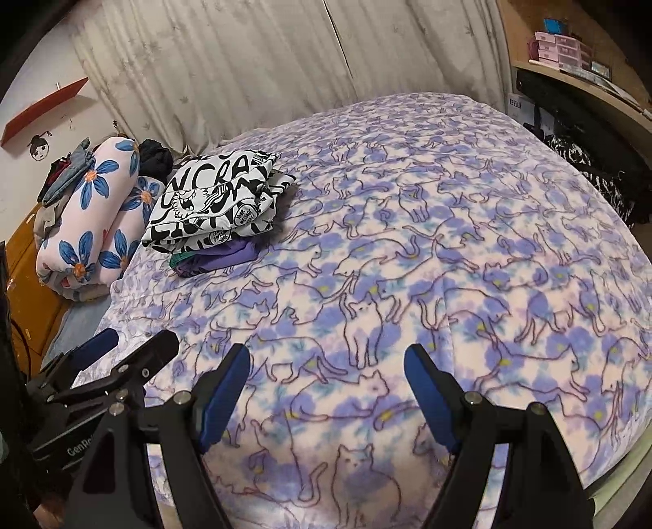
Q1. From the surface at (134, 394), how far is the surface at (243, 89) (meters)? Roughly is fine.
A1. 1.53 m.

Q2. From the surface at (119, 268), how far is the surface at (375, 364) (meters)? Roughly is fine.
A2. 0.90 m.

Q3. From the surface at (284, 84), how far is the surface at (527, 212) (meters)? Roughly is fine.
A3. 1.32 m.

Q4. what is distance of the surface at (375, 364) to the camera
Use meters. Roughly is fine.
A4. 0.28 m.

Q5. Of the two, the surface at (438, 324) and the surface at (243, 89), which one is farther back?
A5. The surface at (243, 89).

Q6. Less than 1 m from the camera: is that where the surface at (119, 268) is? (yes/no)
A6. Yes.

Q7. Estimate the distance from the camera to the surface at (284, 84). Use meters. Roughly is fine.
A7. 1.04 m.

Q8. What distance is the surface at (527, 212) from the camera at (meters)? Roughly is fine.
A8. 0.35 m.

